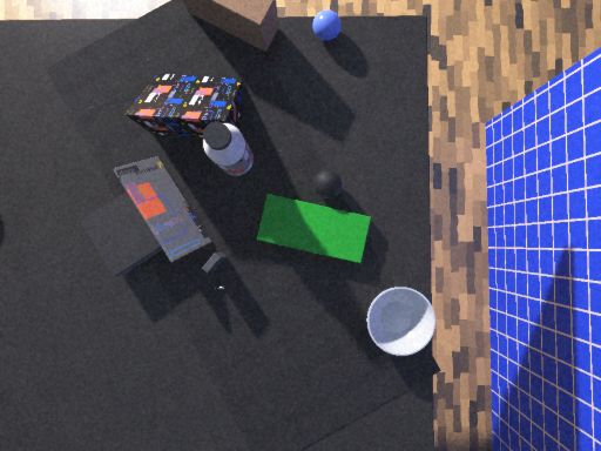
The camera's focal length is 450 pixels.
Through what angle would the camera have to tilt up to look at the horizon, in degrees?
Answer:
88
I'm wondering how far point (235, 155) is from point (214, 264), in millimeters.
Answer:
149
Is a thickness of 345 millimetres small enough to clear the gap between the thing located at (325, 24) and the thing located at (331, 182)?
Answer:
No.
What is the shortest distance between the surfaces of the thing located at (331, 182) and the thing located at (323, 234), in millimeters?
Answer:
11
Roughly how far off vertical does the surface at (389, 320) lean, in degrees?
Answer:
89
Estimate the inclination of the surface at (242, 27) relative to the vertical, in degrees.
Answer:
0
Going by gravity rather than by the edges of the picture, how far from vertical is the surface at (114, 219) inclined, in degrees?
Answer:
90
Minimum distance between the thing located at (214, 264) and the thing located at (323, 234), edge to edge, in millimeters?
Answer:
50
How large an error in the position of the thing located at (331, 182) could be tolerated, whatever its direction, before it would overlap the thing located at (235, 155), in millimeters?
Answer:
92
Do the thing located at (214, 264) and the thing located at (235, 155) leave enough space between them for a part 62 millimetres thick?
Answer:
Yes.
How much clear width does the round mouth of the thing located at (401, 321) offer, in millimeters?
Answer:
87
